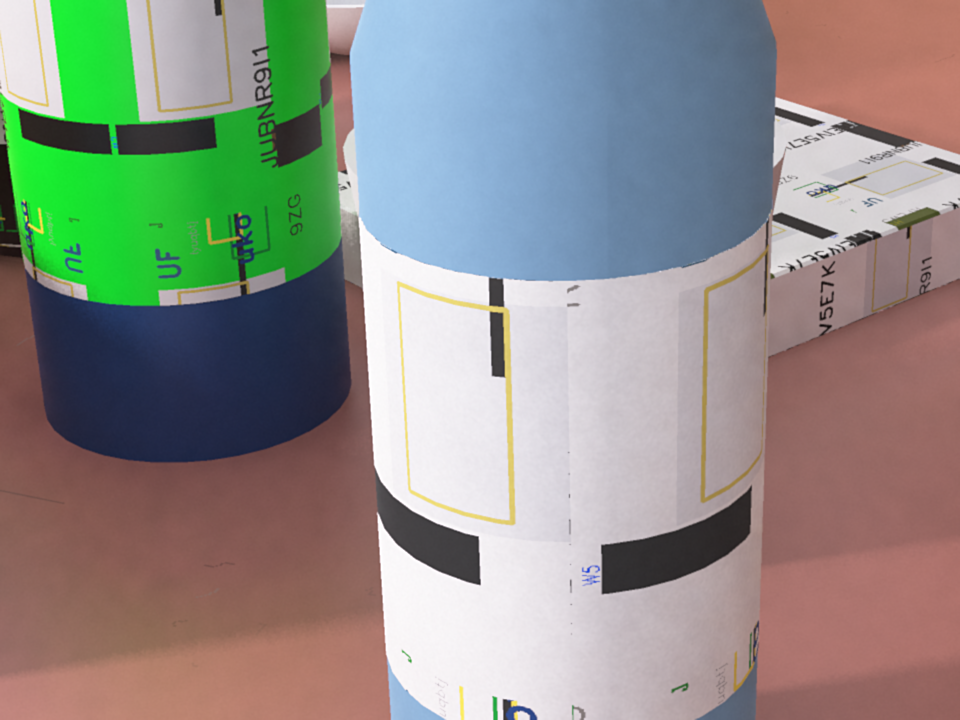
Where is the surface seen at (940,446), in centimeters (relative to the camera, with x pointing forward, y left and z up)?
(46.3, -10.6, -2.0)

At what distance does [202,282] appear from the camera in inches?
17.70

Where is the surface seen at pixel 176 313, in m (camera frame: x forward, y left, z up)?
(0.452, 0.068, 0.010)

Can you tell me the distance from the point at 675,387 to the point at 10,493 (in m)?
0.226

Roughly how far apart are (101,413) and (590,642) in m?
0.206

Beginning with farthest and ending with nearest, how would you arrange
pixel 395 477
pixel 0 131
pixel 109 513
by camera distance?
pixel 0 131
pixel 109 513
pixel 395 477

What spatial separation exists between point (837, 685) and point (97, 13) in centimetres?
20.4

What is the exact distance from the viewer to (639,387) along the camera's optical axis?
0.275 meters

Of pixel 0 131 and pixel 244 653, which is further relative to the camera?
pixel 0 131

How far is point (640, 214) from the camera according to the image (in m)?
0.264

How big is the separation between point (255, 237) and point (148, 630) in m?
0.096

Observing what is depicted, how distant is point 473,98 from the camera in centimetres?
25.9

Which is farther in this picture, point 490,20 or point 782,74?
point 782,74

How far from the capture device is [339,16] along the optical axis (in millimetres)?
725

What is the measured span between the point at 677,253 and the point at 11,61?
221mm

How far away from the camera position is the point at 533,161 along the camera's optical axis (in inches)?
10.23

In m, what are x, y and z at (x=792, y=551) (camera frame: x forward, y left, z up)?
(0.423, -0.066, -0.040)

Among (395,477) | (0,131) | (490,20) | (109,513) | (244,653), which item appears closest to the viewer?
(490,20)

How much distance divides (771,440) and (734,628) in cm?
16.8

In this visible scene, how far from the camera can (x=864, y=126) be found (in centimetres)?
59.6

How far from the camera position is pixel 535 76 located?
0.842 ft

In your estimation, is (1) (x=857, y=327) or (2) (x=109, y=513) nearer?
(2) (x=109, y=513)

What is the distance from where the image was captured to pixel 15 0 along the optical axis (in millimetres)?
431
